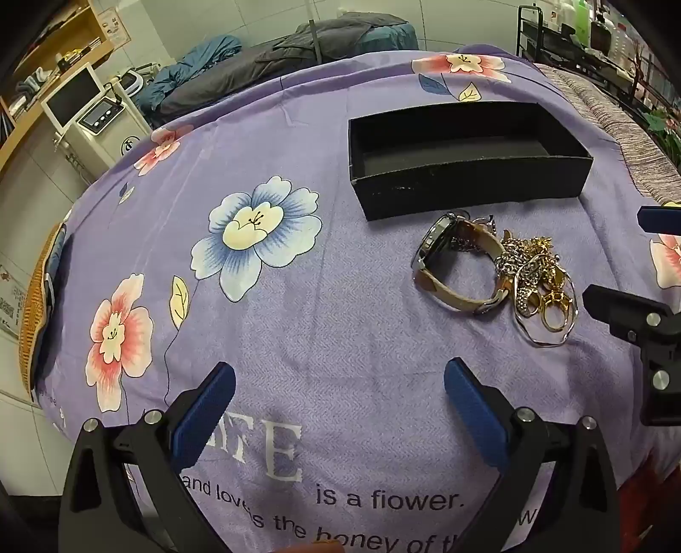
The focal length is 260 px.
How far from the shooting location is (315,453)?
5.08 inches

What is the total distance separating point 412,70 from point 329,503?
0.500 m

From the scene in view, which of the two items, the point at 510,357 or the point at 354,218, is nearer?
the point at 510,357

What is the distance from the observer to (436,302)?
0.498 ft

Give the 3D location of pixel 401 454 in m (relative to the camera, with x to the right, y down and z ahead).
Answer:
(0.034, 0.091, 0.118)

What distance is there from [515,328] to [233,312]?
0.196 m

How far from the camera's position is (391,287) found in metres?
0.166

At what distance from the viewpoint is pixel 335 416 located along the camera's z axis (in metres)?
0.137

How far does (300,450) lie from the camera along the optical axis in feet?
0.430

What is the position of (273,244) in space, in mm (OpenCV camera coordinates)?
(-55, -36, 212)

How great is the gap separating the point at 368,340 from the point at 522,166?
0.524ft

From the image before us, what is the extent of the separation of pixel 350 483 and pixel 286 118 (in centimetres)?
42.6

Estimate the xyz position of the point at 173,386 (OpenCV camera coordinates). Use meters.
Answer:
(-0.135, 0.080, 0.169)

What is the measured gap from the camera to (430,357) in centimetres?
13.8

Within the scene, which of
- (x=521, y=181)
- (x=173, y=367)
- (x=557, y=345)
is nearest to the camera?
(x=557, y=345)

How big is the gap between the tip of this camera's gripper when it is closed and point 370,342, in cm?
2.9

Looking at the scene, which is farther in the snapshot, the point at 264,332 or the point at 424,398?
the point at 264,332

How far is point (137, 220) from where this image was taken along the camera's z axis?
31.0 cm

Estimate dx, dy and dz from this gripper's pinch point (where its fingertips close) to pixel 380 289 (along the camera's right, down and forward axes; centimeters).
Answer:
(2.6, -3.3, 3.7)

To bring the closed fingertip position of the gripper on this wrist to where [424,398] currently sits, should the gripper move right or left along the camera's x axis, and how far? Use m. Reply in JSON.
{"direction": "right", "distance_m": 0.047}

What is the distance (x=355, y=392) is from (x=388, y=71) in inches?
16.79

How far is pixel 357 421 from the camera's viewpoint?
0.437 feet

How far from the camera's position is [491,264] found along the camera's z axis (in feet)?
0.496

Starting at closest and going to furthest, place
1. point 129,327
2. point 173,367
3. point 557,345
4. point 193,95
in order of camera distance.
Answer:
point 557,345
point 173,367
point 129,327
point 193,95

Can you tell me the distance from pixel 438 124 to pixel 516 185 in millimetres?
98

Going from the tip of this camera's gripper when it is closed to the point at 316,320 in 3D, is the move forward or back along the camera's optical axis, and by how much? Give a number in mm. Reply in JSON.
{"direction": "forward", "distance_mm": 39}

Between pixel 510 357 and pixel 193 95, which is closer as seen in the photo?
pixel 510 357
